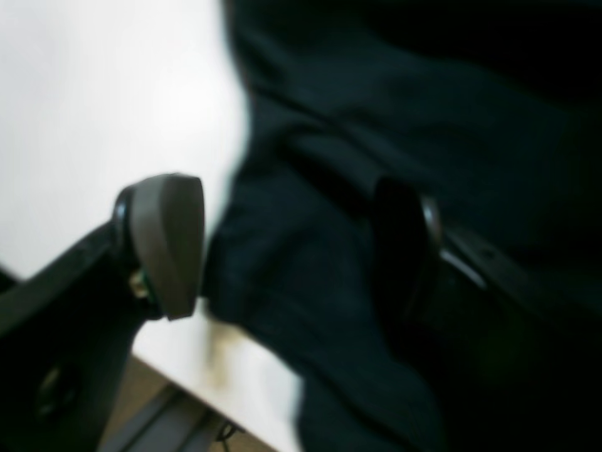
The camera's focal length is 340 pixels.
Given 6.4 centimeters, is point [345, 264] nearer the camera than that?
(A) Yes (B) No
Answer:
B
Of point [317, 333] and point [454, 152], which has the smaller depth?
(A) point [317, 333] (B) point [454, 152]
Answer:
B
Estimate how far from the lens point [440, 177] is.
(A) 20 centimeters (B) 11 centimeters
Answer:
B
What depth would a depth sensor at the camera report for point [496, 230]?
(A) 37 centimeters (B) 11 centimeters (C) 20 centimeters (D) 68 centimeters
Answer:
B
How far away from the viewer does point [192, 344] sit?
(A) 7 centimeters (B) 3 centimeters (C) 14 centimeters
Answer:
C
